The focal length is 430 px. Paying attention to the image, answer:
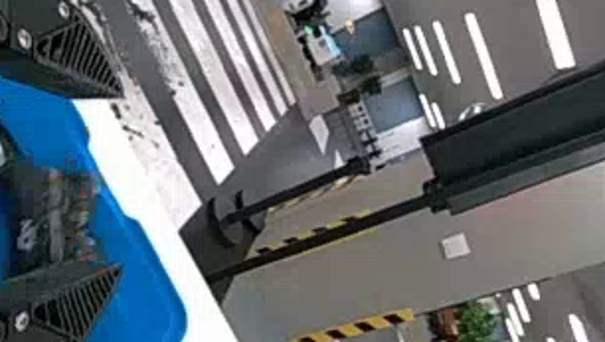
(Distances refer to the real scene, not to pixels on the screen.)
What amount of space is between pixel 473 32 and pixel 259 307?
529.8 cm

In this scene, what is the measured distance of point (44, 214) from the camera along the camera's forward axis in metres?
0.323

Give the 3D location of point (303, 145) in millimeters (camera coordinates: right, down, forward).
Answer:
(-3, -345, 5815)

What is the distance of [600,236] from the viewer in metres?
2.348

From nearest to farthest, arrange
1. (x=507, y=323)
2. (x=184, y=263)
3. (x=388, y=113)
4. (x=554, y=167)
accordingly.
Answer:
(x=184, y=263) < (x=554, y=167) < (x=507, y=323) < (x=388, y=113)

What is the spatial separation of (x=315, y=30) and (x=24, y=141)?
9.529m

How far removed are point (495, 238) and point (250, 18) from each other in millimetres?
4476

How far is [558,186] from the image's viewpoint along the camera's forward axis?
7.562 feet

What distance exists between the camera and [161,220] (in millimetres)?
560

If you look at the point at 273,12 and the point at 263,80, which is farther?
the point at 273,12

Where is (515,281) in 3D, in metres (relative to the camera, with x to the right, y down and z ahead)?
(1.171, 0.617, 2.465)

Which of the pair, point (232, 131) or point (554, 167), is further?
point (232, 131)

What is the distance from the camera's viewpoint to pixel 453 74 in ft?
27.189

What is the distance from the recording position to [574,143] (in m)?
1.507

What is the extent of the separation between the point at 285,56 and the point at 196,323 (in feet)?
22.919

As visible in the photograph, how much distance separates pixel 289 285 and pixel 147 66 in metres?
1.549

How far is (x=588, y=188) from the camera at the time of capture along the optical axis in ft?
7.515

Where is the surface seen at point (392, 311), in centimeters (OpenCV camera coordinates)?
(53.1, 84.2, 259.7)

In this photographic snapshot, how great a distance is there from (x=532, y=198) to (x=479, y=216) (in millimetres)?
273

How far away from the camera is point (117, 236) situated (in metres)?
0.378

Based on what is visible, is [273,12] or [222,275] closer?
[222,275]

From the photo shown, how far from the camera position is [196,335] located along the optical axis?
0.536 meters

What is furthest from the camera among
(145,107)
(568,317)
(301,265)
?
(568,317)
